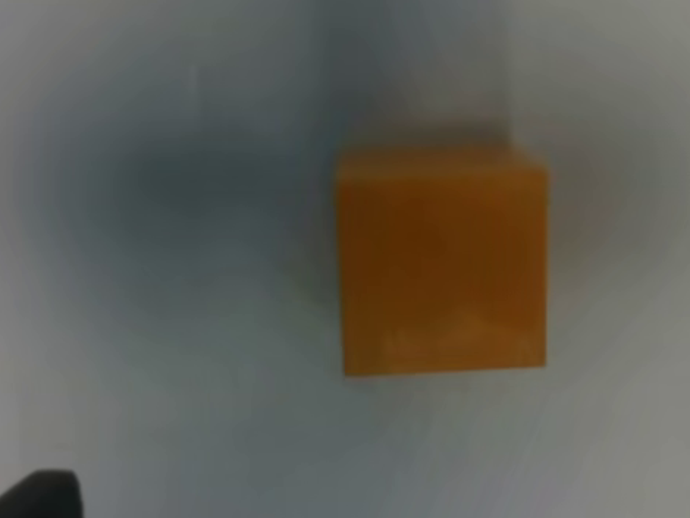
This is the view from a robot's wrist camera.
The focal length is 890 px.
Tell which is farther away: the spot at pixel x=228, y=141 or the spot at pixel x=463, y=344. the spot at pixel x=228, y=141
Tell which is farther away: the spot at pixel x=49, y=327 or the cube at x=444, y=257. the spot at pixel x=49, y=327
Tell which is farther away: the spot at pixel x=99, y=421 or the spot at pixel x=394, y=229. the spot at pixel x=99, y=421
Tell which is farther away: the spot at pixel x=609, y=242 or the spot at pixel x=419, y=216. the spot at pixel x=609, y=242
